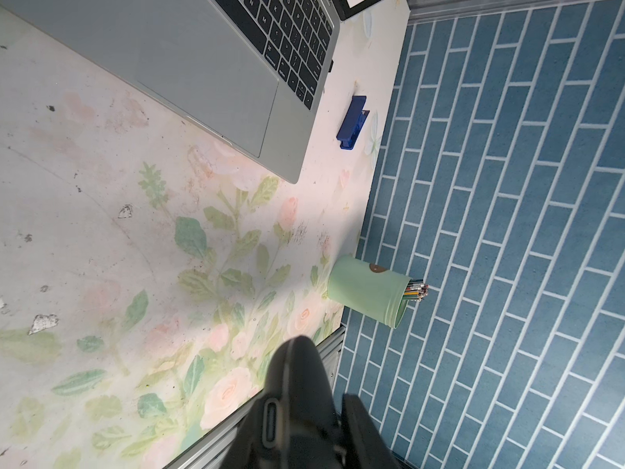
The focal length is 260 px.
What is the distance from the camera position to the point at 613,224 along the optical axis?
475 millimetres

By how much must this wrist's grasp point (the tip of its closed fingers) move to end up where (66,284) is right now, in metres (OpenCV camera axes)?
(-0.184, -0.021, 0.100)

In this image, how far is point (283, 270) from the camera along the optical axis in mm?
426

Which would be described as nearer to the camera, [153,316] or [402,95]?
[153,316]

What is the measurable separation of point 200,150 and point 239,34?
0.108m

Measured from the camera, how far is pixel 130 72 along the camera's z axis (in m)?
0.191

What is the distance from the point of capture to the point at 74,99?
0.173 meters

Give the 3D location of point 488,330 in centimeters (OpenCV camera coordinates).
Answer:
(39.0, 20.2, 58.0)

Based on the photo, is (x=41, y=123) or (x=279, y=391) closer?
(x=279, y=391)

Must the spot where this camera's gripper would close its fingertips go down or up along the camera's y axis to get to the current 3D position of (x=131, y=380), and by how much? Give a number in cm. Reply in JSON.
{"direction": "down", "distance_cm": 8.1}

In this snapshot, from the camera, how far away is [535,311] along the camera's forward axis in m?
0.534

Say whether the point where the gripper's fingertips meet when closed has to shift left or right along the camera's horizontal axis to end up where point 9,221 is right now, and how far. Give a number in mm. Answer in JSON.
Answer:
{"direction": "left", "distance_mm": 185}

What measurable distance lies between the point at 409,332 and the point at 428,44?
62.8 cm

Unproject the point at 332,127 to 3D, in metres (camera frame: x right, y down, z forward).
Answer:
(0.031, -0.162, 0.442)

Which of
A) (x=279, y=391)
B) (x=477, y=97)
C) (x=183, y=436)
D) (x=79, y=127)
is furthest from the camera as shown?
(x=477, y=97)

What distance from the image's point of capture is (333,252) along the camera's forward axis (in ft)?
1.883

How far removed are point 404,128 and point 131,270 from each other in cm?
61.9

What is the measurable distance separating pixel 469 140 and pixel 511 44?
165mm

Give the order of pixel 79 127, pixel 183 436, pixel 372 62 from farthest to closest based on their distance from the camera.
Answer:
1. pixel 372 62
2. pixel 183 436
3. pixel 79 127

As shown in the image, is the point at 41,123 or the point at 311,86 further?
the point at 311,86

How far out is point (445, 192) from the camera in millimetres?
609

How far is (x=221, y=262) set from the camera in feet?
1.026

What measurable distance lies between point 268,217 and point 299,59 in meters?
0.186

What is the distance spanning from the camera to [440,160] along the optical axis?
609 mm

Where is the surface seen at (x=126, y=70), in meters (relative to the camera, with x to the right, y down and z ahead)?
(-0.131, -0.107, 0.189)

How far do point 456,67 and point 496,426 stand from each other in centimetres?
75.1

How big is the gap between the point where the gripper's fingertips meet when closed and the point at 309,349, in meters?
0.017
